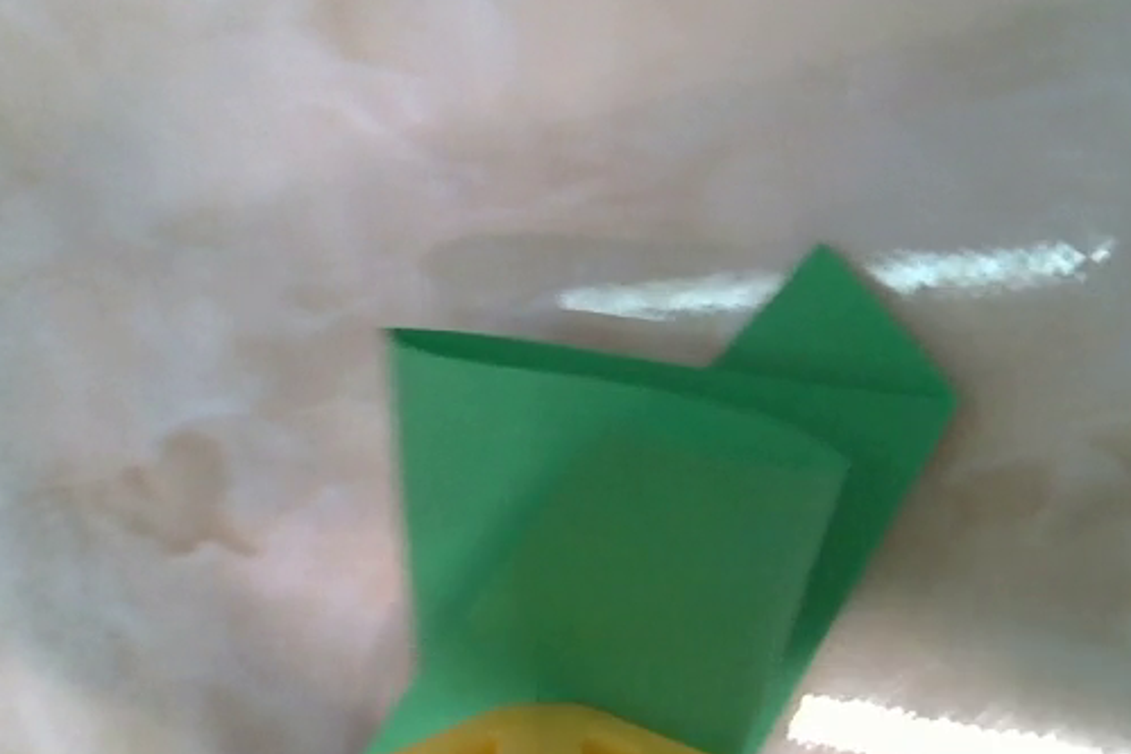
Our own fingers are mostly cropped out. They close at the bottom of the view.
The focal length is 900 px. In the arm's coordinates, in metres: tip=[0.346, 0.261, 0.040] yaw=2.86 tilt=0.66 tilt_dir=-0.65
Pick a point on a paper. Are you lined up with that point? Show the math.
Paper: at (631, 517)
Where the gripper would land if it went straight down: (682, 634)
Error right in the picture: about 0.009 m, ignoring height (the point only appears left of the landing spot because of the viewpoint)
Error up in the picture: about 0.027 m
Picture right, in the arm's axes = (cos(yaw), sin(yaw)) = (cos(2.86), sin(2.86)) = (-0.961, 0.278)
Picture up, in the arm's axes = (-sin(yaw), cos(yaw)) = (-0.278, -0.961)
Move = error right * picture right + error up * picture up = 0.009 * (-0.961, 0.278) + 0.027 * (-0.278, -0.961) = (-0.016, -0.023) m
Target = tip + move = (0.346, 0.261) + (-0.016, -0.023) = (0.330, 0.238) m
Distance to move = sqrt((-0.016)^2 + (-0.023)^2) = 0.028 m
Lined up (within 0.02 m)? 0.028 >= 0.02, so no
